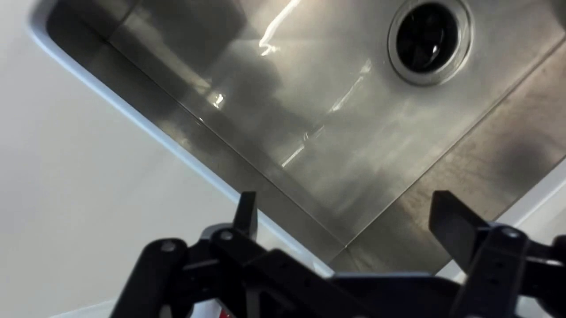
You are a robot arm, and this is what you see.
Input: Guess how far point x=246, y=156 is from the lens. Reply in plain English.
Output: It's 0.439 meters away.
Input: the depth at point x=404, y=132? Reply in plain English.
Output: It's about 0.463 meters away.
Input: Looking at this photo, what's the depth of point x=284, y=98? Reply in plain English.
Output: About 0.423 meters.
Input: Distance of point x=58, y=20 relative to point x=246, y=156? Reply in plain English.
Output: It's about 0.248 meters.
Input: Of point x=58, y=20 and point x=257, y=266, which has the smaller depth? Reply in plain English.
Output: Closer: point x=257, y=266
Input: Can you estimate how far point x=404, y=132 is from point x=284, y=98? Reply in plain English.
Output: It's about 0.179 meters.
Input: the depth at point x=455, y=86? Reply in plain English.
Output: 0.453 meters or so.
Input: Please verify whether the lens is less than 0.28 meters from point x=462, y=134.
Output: No.
